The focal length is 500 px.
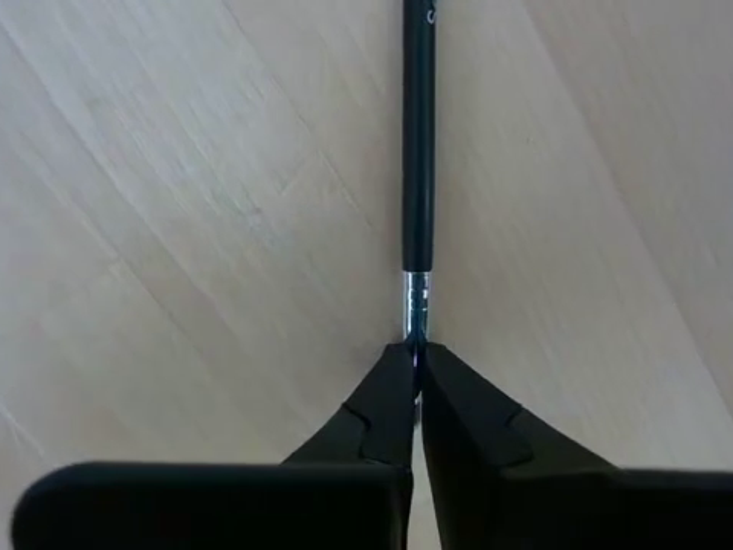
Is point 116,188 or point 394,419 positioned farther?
point 116,188

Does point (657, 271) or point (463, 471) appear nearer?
point (463, 471)

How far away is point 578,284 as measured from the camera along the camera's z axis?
0.101m

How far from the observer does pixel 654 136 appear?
0.308 feet

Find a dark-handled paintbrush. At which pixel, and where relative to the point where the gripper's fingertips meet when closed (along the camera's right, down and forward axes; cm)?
[420, 138], offset (0.0, -4.5, -1.8)

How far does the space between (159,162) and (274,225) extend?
2.4 centimetres

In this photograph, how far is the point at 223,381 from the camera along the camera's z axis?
105 millimetres

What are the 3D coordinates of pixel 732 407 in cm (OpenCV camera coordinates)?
(8.2, 3.0, 10.9)

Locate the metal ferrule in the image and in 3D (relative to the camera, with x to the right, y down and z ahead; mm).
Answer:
(414,300), at (10, 5, 101)

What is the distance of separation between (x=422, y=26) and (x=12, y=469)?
0.128m

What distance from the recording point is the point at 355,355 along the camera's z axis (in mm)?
104

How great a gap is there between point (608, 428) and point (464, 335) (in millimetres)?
41

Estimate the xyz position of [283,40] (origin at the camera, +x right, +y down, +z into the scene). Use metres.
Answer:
(-0.015, -0.042, 0.088)

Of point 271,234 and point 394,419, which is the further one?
point 271,234

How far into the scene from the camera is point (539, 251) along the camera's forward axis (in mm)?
99

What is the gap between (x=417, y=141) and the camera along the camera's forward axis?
0.092 m

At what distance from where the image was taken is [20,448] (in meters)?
0.108

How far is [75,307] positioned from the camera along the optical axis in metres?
0.100

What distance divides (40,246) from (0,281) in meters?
0.012
